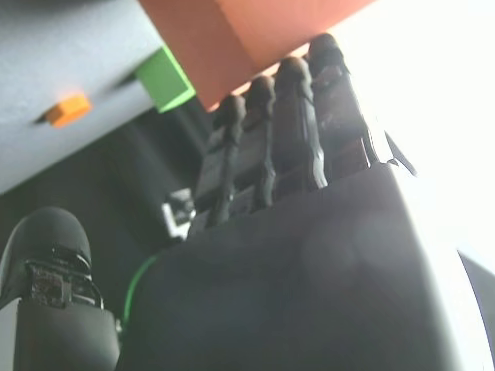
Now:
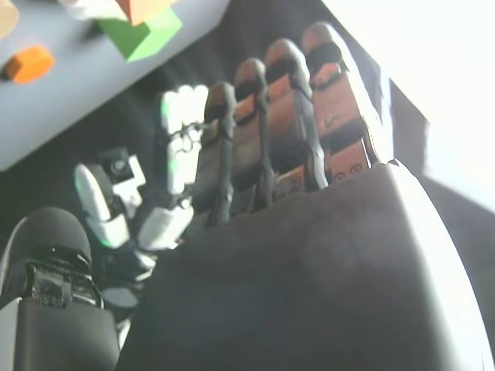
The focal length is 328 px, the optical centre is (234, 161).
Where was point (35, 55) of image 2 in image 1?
[76, 103]
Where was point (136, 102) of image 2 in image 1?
[140, 132]
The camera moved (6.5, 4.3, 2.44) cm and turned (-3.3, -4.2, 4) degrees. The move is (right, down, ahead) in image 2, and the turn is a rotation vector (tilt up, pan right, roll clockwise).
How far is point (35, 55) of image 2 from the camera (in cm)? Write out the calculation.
In image 1: (76, 103)
Lens distortion: small
Without the rotation = (76, 103) rotated by (3.3, 4.2, -4) degrees = (99, 96)
Shift in x = 99 − 35 = 64 px
Pixels from centre = 99 − 234 = -135 px
Depth = (focal length × move right − pixels from centre × move ahead) / shift = (328 × 6.5 − (-135) × 2.44) / 64 = (2132 − (-329.4)) / 64 = 2461.4 / 64 = 38.5 cm
